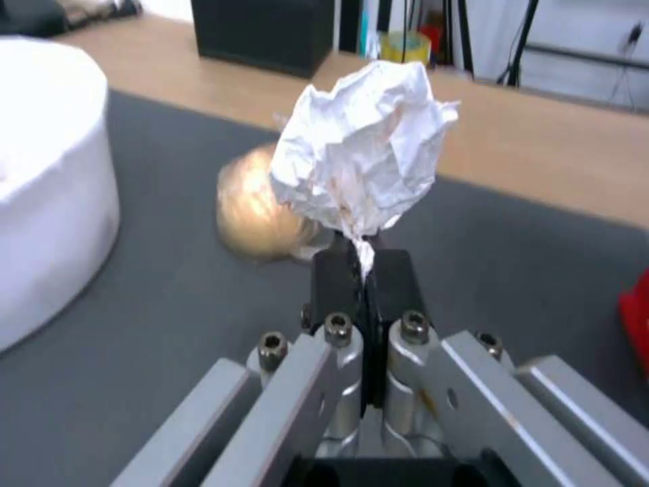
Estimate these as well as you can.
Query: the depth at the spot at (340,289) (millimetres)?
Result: 109 mm
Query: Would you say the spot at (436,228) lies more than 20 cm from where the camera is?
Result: Yes
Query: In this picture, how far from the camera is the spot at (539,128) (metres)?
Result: 0.440 m
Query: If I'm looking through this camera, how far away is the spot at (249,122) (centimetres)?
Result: 42.7 cm
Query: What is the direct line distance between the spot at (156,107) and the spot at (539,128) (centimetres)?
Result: 51.6 cm
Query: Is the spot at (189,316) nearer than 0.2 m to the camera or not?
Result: No
